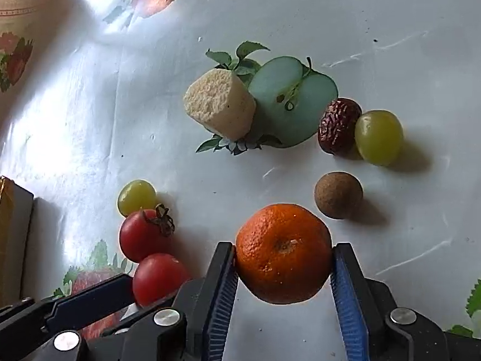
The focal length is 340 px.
To get to the orange at (283, 247) in this view, which way must the red cherry tomato at (160, 274) slide, left or right? Answer: Right.
Is the orange at (283, 247) under 0.07 metres wide? Answer: Yep.
